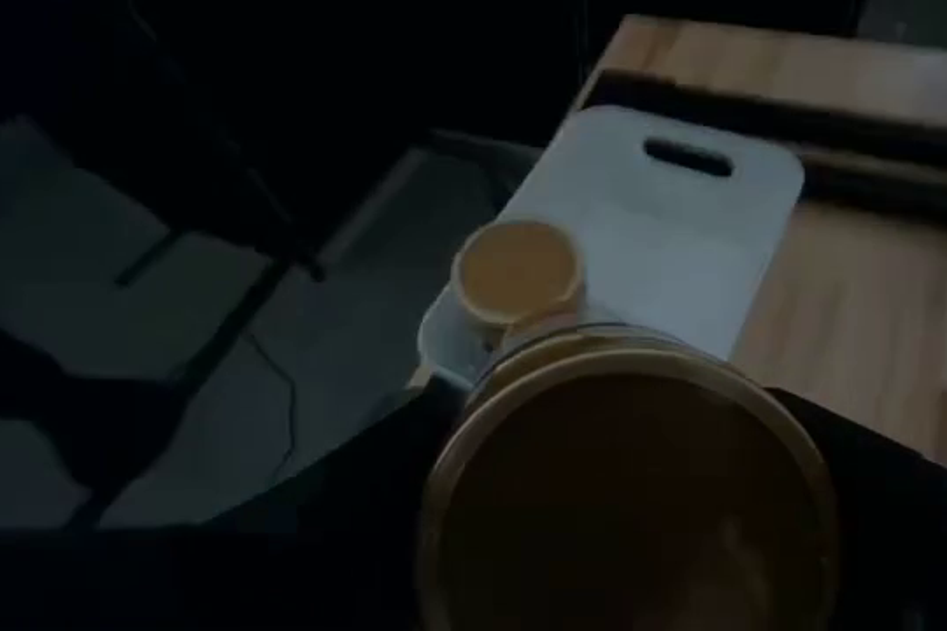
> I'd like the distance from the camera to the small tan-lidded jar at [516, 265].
Its depth is about 24.0 cm.
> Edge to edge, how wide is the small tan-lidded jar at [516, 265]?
That'd be about 5.3 cm.
